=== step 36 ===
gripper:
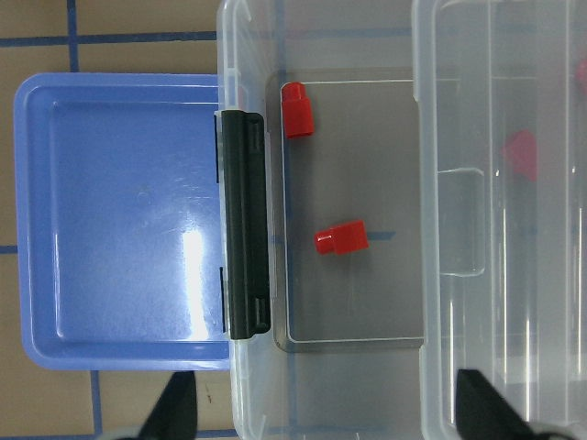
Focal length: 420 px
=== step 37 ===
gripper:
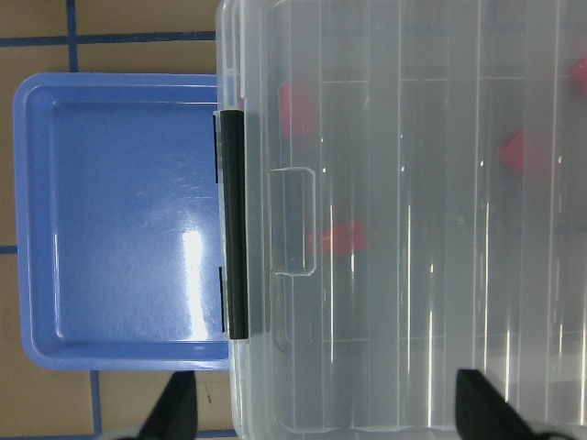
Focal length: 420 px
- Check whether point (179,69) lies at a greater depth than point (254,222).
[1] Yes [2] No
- 1
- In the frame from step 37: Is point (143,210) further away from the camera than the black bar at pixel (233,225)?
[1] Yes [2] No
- 1
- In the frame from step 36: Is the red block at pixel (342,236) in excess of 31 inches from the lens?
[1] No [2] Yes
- 1
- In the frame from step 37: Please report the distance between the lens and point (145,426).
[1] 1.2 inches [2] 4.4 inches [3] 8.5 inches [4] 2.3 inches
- 2
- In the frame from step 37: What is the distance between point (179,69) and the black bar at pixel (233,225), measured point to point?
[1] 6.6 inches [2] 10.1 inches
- 2
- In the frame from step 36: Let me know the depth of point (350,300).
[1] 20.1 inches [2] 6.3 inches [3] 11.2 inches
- 1
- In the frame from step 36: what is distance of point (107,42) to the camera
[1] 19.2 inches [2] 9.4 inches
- 1
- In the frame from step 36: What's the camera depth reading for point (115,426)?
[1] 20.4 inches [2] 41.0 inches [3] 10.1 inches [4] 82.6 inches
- 1
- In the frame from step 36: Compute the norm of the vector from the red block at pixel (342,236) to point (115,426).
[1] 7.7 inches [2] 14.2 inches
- 2
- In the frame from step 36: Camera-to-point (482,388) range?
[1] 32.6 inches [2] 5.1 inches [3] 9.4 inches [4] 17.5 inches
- 2
